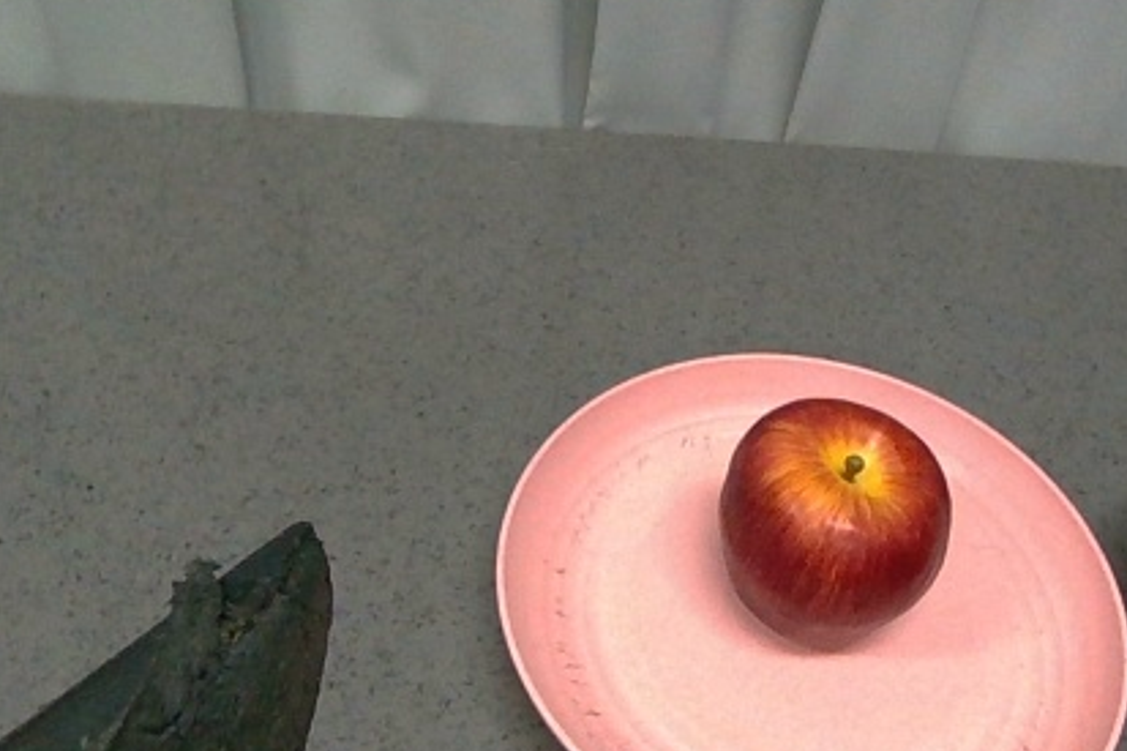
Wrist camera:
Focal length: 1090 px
- Hey, how wide's the apple at column 833, row 509?
- 7.5 centimeters
- What's the depth of the apple at column 833, row 509 in this frame?
- 35.0 centimeters
